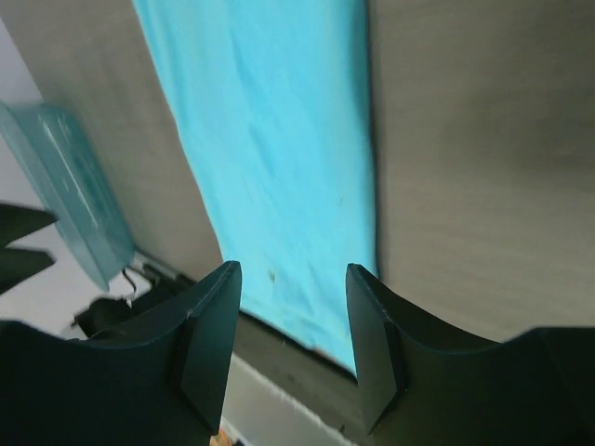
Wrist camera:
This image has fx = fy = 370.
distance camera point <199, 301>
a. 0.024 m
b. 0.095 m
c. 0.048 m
b. 0.095 m
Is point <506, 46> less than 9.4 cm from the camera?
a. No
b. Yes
a. No
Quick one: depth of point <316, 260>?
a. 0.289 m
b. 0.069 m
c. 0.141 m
a. 0.289 m
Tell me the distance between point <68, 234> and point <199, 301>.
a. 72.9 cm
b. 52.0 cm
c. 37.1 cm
a. 72.9 cm
